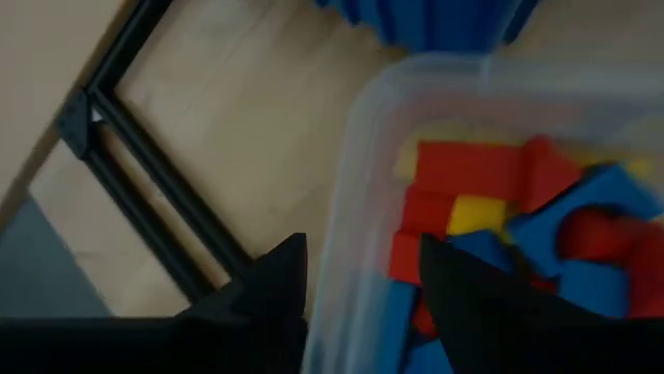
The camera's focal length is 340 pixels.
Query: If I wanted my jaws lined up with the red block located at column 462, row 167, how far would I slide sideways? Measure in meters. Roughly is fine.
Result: 0.06 m right.
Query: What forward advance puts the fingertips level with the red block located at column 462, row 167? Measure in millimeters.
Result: About 86 mm.
